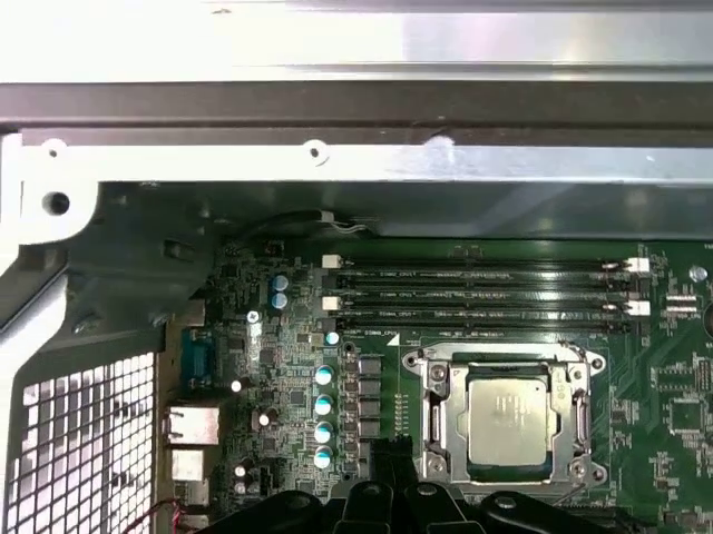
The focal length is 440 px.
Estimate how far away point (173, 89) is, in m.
0.082
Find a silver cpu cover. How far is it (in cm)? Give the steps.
Position in the image: (506, 416)
Opposite edges: (422, 420), (589, 420)
Apparent size = 589 - 422 = 167 px
Actual size: about 8.3 cm
Depth = focal length * actual size / apparent size = 440 * 8.3 / 167 = 21.9 cm
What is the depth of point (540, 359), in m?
0.222
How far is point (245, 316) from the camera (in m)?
0.230
